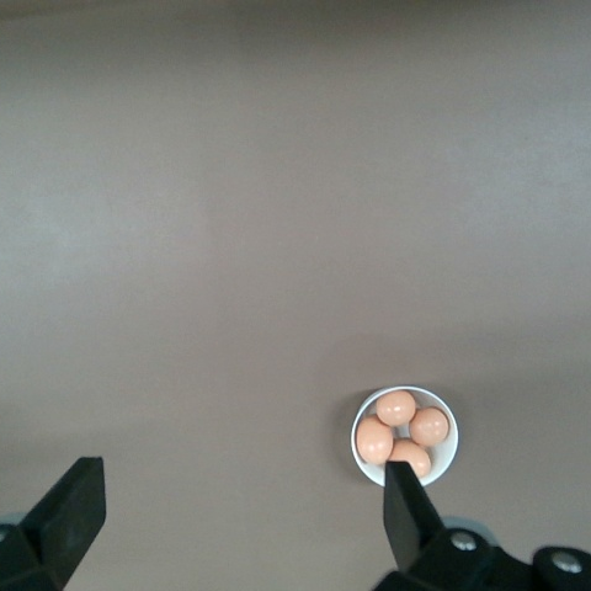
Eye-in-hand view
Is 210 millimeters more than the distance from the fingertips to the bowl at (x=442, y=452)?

no

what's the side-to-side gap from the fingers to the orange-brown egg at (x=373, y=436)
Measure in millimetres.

Seen from the wrist camera, the orange-brown egg at (x=373, y=436) is offset from the fingertips by 118 millimeters to the right.

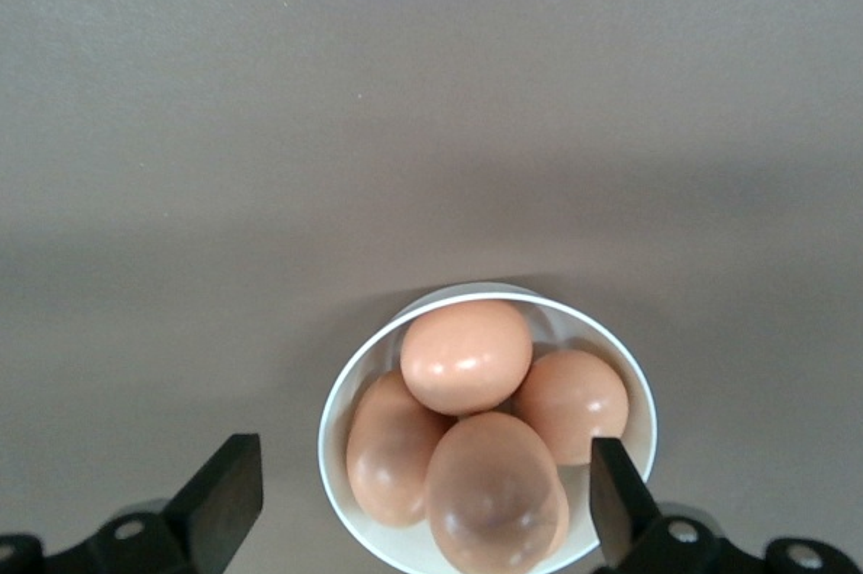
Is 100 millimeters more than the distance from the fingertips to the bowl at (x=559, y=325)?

yes

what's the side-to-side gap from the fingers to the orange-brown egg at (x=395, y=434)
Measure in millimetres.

Seen from the wrist camera, the orange-brown egg at (x=395, y=434) is offset from the fingertips by 13 millimeters to the left.

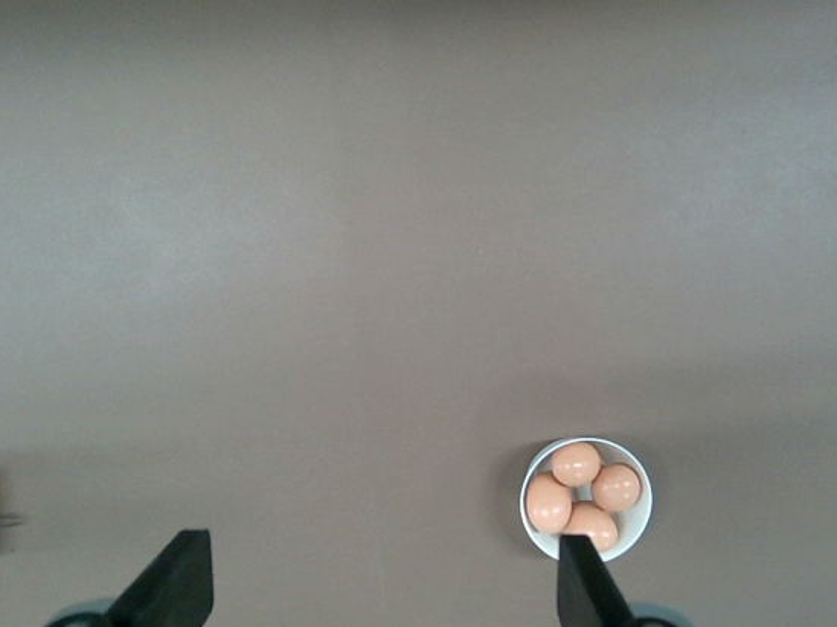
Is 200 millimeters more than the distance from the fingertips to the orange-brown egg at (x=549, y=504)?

no

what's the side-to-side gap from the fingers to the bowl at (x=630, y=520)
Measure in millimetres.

Seen from the wrist camera, the bowl at (x=630, y=520) is offset from the fingertips by 198 millimeters to the right.

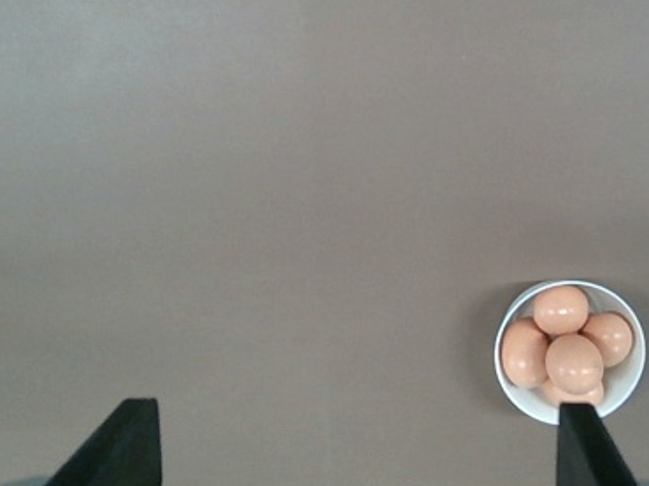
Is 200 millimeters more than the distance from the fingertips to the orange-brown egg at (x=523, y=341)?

no

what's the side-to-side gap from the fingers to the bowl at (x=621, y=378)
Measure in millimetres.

Seen from the wrist camera, the bowl is offset from the fingertips by 183 millimeters to the right.

